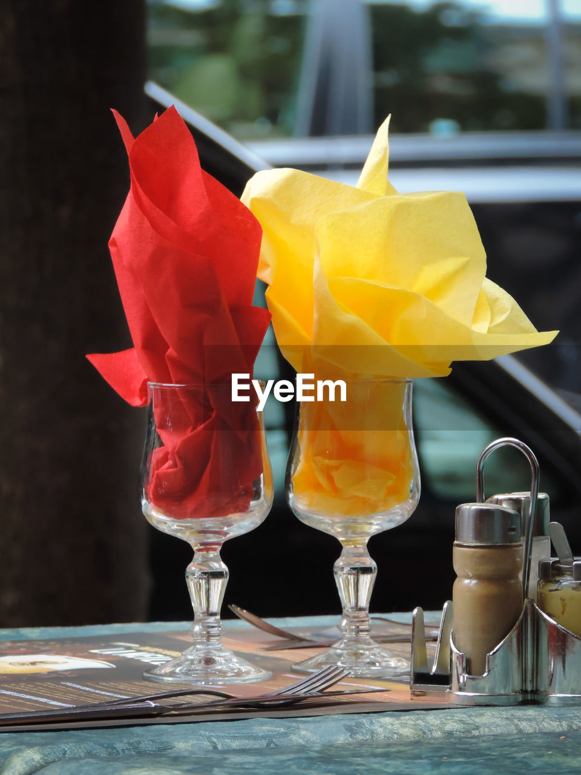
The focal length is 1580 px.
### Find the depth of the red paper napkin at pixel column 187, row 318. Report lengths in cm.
Depth: 82cm.

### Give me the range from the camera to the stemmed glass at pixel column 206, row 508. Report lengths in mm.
It's roughly 812mm from the lens.

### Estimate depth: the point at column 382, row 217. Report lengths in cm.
Approximately 84cm.

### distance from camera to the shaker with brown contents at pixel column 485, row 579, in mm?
The camera is 759mm from the shaker with brown contents at pixel column 485, row 579.

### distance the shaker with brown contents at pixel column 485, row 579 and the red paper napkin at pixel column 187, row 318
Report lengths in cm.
Roughly 20cm.

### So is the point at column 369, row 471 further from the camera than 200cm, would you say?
No

